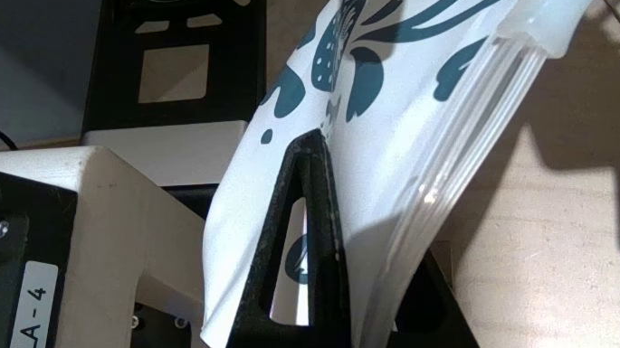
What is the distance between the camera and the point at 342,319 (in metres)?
0.076

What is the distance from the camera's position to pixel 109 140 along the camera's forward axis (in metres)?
0.451

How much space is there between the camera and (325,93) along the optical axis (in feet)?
0.426

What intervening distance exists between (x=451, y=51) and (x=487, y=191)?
0.225 meters

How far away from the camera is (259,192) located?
140 mm

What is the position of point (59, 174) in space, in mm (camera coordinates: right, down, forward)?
(-84, 0, 192)

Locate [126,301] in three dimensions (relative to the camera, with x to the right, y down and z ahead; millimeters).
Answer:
(-70, 48, 218)

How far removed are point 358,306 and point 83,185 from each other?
0.471 ft

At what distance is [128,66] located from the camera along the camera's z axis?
48.4cm

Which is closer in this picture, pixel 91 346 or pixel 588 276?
pixel 91 346

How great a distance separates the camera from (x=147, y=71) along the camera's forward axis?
48.3cm

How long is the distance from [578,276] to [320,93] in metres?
0.193

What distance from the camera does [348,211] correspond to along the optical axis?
0.089 meters

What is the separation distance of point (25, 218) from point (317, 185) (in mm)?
116

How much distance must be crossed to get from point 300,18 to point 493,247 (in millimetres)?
273

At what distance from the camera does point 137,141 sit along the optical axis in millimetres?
447

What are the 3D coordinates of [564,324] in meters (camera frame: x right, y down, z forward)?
(0.112, 0.066, 0.264)

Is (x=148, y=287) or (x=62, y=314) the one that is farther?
(x=148, y=287)

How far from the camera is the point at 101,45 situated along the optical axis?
494 mm

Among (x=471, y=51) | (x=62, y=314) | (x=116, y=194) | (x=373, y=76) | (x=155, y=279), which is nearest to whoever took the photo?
(x=471, y=51)

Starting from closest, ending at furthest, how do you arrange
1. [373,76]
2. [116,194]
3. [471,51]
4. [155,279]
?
[471,51]
[373,76]
[116,194]
[155,279]

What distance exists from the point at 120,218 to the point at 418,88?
0.160 m
